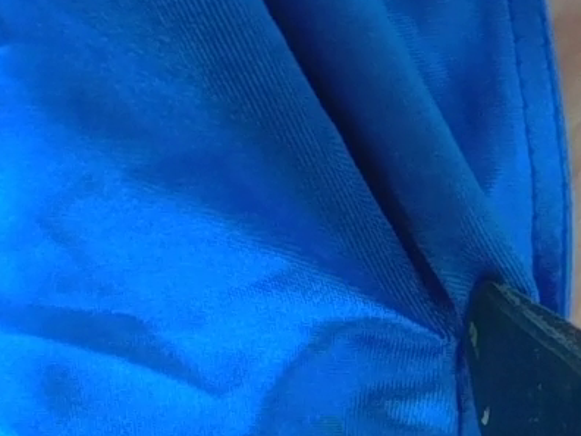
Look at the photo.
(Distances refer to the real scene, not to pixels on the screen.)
The distance of the point at (x=346, y=435) from the point at (x=181, y=397) is about 3.1 centimetres.
In camera coordinates, the point at (x=465, y=197) has a depth of 16.3 centimetres.
Between the point at (x=79, y=345) and the point at (x=245, y=59), the distance is 6.1 centimetres.
From the point at (x=391, y=18) to the point at (x=465, y=197) it is 3.3 centimetres.
The camera is separated from the point at (x=391, y=18) by 16.3 centimetres.
In camera coordinates, the point at (x=245, y=59) has a depth of 16.1 centimetres.
The depth of the point at (x=27, y=132) is 17.0 centimetres.
